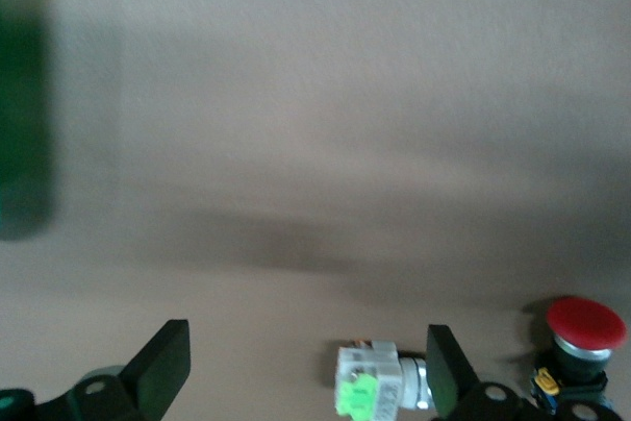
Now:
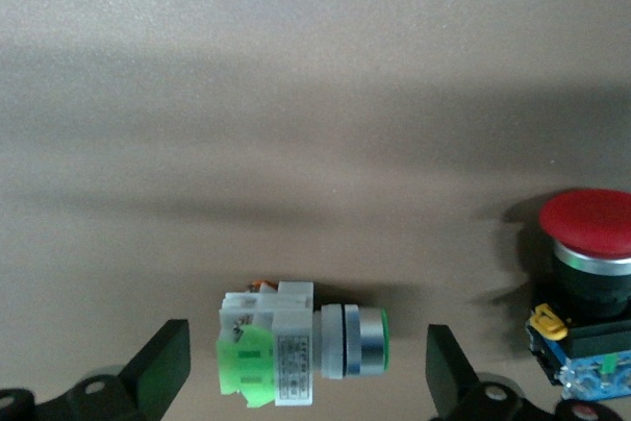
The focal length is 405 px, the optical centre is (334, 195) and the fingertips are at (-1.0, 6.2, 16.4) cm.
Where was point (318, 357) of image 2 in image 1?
[402, 395]
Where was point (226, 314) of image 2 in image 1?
[345, 364]
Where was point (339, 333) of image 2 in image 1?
[415, 380]
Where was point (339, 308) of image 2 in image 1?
[413, 362]
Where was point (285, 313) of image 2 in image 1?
[383, 366]
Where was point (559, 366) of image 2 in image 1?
[551, 409]
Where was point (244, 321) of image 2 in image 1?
[358, 370]
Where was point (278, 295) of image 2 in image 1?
[374, 351]
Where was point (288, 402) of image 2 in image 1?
out of view
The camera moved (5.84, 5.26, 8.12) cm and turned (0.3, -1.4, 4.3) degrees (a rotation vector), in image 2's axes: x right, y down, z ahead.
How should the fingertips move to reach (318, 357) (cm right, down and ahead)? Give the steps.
Same point in image 1: (402, 395)
Lens distortion: small
Corrected for the turn = (402, 395) rotated by (-0.3, 1.4, -4.3) degrees = (427, 393)
Shift in x = 427 - 318 = 109 px
Pixels from centre = 427 - 334 = 93 px
Depth = (focal length * move right - pixels from centre * move ahead) / shift = (405 * 5.84 - 93 * 8.12) / 109 = (2365.2 - 755.16) / 109 = 1610.04 / 109 = 14.8 cm
Right of the camera = (x - centre x) * depth / focal length = (318 - 334) * 14.8 / 405 = -0.6 cm
Down from the camera = (y - centre y) * depth / focal length = (357 - 195) * 14.8 / 405 = 5.9 cm
Offset = (right, down, depth) - fingertips = (-0.6, 5.9, 14.8) - (-1.0, 6.2, 16.4) = (0.4, -0.3, -1.6) cm
Between the fingers? yes
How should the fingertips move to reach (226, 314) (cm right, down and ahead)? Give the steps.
Same point in image 1: (345, 364)
Lens distortion: small
Corrected for the turn = (345, 364) rotated by (-0.3, 1.4, -4.3) degrees = (368, 365)
Shift in x = 368 - 226 = 142 px
Pixels from centre = 368 - 334 = 34 px
Depth = (focal length * move right - pixels from centre * move ahead) / shift = (405 * 5.84 - 34 * 8.12) / 142 = (2365.2 - 276.08) / 142 = 2089.12 / 142 = 14.7 cm
Right of the camera = (x - centre x) * depth / focal length = (226 - 334) * 14.7 / 405 = -3.9 cm
Down from the camera = (y - centre y) * depth / focal length = (314 - 195) * 14.7 / 405 = 4.3 cm
Offset = (right, down, depth) - fingertips = (-3.9, 4.3, 14.7) - (-1.0, 6.2, 16.4) = (-2.9, -1.9, -1.7) cm
Between the fingers? no
